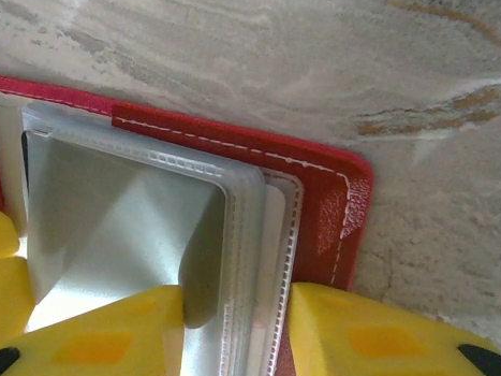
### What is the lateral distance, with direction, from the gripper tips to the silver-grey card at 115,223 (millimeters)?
28 millimeters left, roughly.

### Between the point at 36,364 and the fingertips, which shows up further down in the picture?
In the picture, the point at 36,364 appears further down.

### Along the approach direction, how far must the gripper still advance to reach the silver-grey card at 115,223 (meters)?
0.009 meters more.

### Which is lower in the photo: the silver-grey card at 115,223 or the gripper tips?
The gripper tips are lower in the photo.

